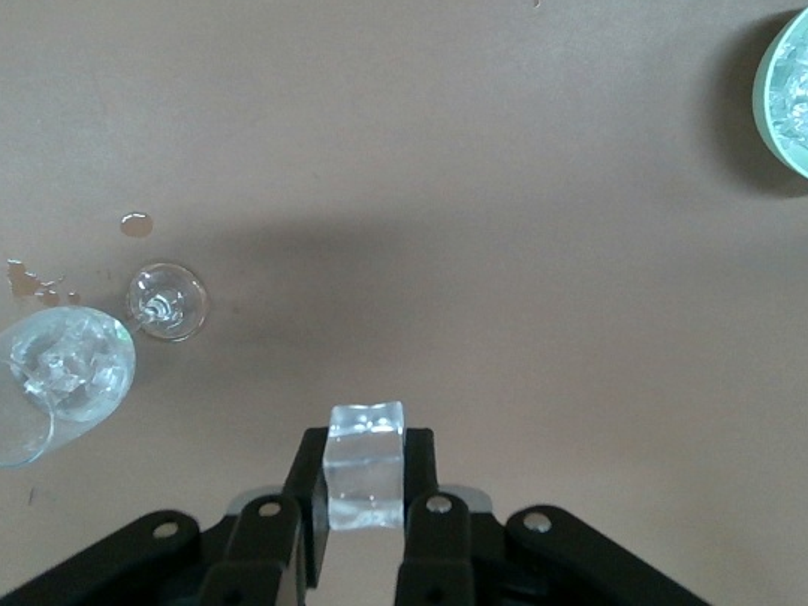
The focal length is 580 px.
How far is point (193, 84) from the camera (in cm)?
44.7
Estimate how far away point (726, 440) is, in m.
0.48
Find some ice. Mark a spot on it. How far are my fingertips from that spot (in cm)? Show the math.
Where the fingertips would meet: pixel (367, 460), depth ≈ 16.4 cm
Ice: pixel (364, 442), depth ≈ 14.4 cm
Forward = object depth - fingertip depth = 14.4 - 16.4 = -2.0 cm
Right of the fingertips ≈ 0.0 cm
Down from the fingertips ≈ -1.2 cm
Distance = √(forward² + right² + down²) = √((-2.0)² + 0.0² + (-1.2)²) = 2.3 cm
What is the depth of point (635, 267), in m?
0.46
